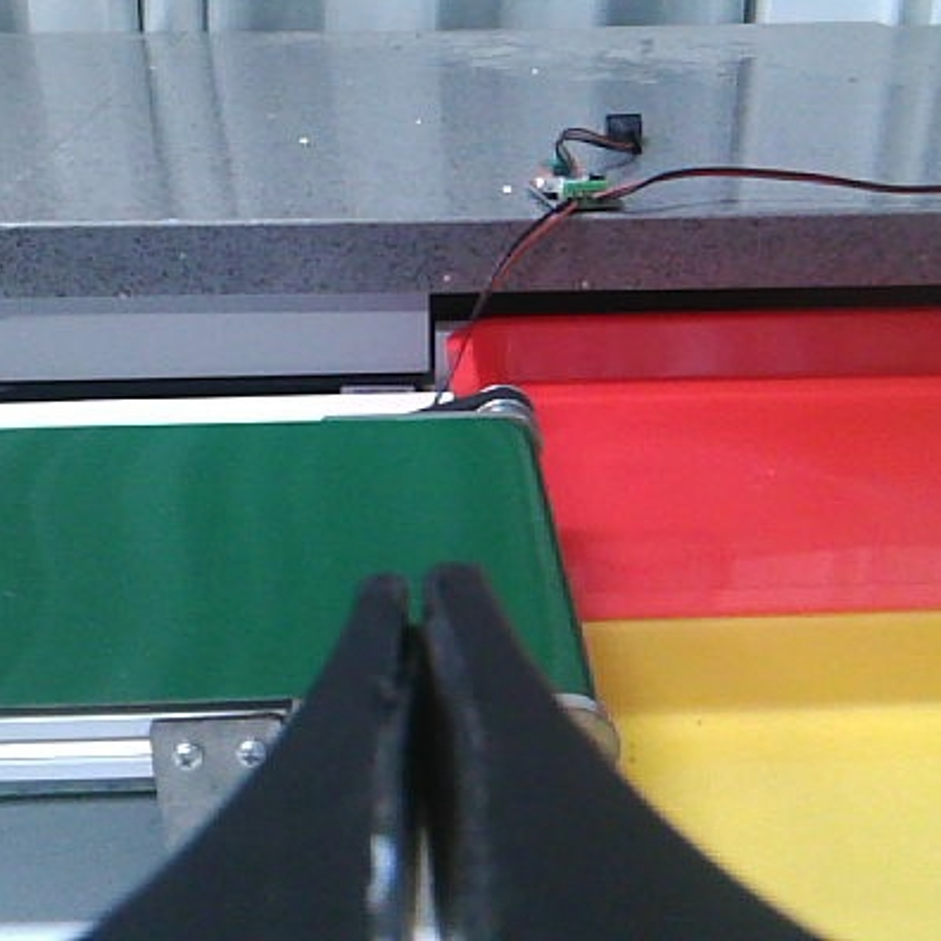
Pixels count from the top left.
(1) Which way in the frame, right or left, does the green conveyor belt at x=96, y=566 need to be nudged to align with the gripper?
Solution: right
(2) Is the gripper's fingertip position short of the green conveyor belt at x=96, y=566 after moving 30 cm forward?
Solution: No.
